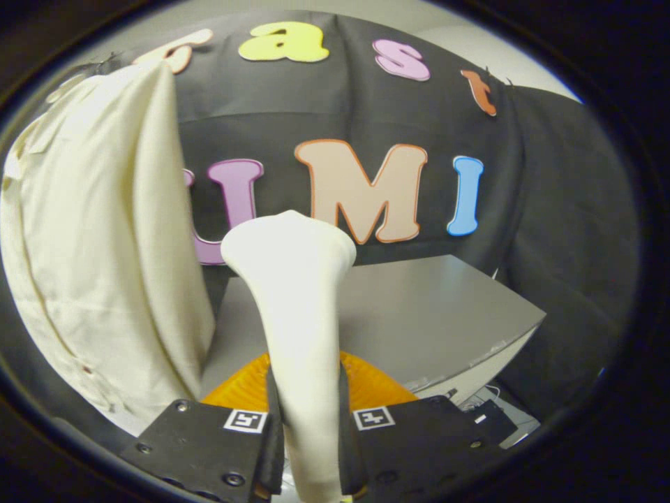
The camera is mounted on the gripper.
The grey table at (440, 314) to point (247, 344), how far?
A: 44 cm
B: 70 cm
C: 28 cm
C
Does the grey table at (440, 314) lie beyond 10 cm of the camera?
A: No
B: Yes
B
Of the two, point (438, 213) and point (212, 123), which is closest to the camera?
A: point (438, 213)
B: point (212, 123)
B
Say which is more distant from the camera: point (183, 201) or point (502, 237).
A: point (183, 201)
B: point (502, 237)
B
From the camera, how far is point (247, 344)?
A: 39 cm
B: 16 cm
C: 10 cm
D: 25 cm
D
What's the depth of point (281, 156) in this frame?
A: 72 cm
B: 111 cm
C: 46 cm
C
